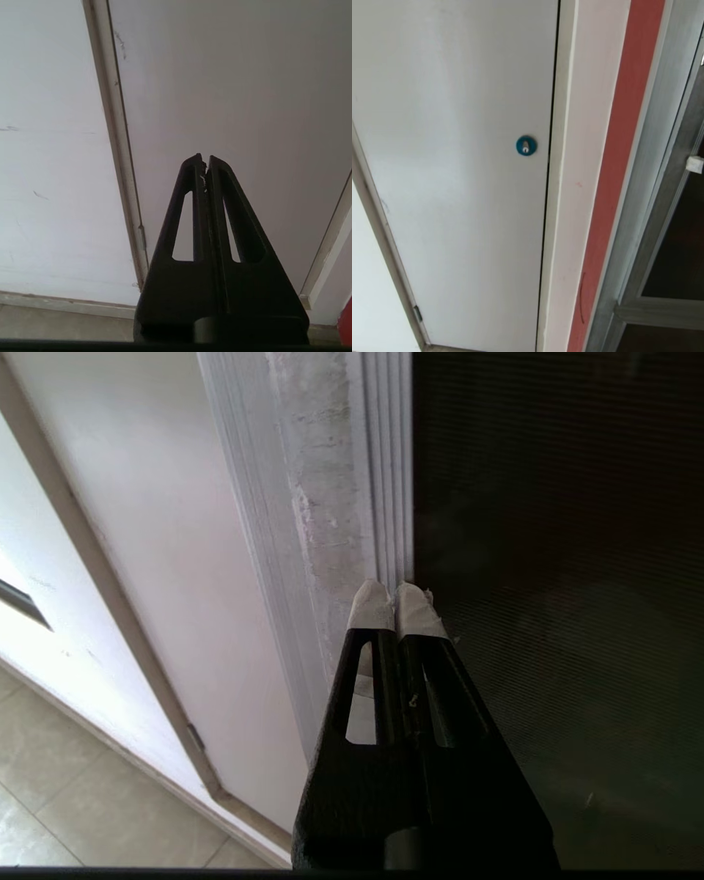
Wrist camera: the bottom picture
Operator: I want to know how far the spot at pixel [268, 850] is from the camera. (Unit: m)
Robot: Approximately 1.264 m.
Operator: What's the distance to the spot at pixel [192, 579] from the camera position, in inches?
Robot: Approximately 26.6 in.
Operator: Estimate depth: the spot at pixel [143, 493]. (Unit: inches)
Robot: Approximately 24.3 in.
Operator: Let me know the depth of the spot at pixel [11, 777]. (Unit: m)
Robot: Approximately 1.625 m.
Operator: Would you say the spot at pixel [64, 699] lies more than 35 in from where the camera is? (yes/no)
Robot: Yes.
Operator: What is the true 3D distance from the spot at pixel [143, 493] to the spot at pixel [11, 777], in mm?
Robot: Approximately 1528 mm.
